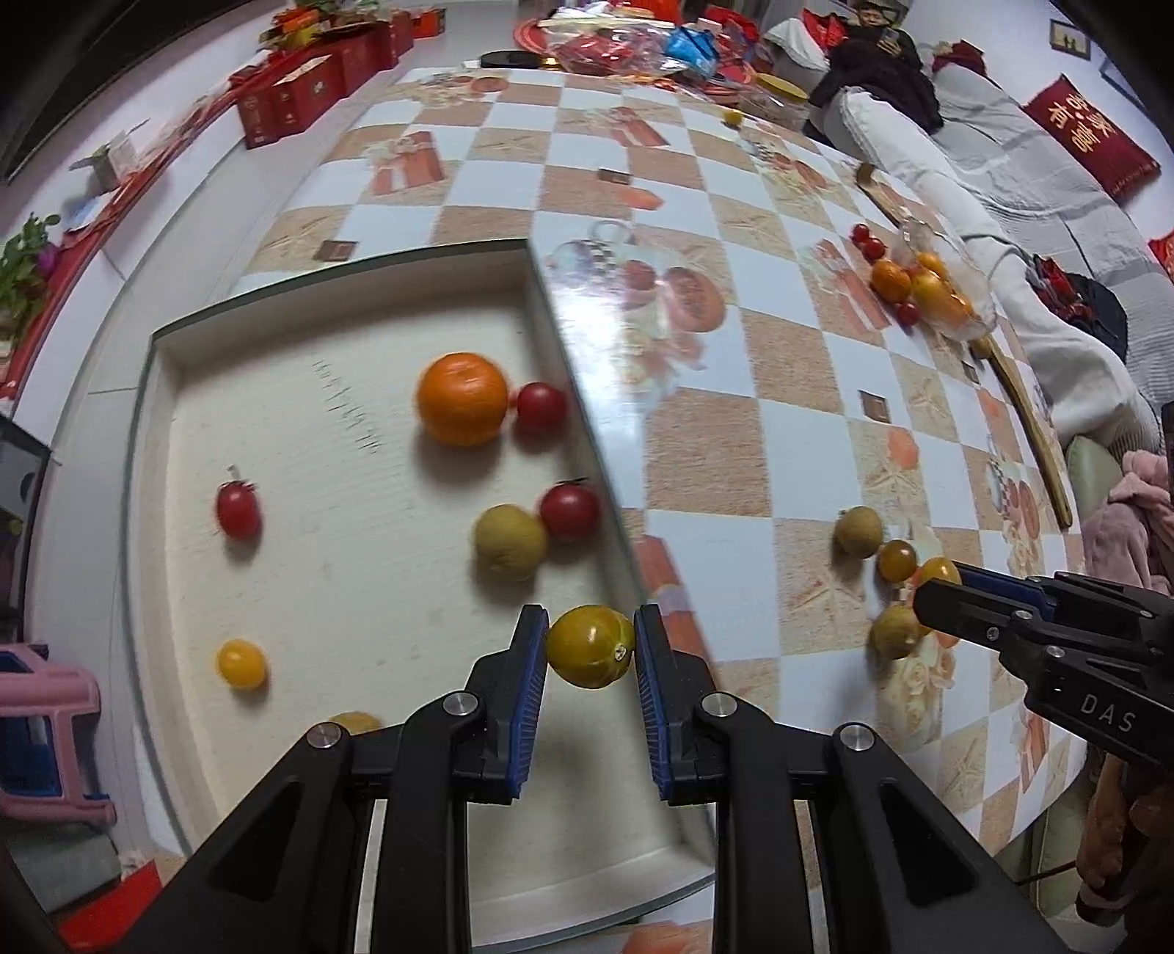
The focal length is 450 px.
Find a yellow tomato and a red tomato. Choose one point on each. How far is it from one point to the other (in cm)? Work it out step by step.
Yellow tomato: pixel (593, 641), depth ≈ 10.9 cm
Red tomato: pixel (569, 511), depth ≈ 16.8 cm
Gap in the image plane ≈ 3.2 cm
Depth gap = 16.8 − 10.9 = 5.9 cm
Distance = √(gap in the image plane² + depth gap²) = √(3.2² + 5.9²) = 6.7 cm
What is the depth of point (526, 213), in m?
0.25
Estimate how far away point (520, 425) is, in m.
0.20
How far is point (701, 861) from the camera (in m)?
0.13
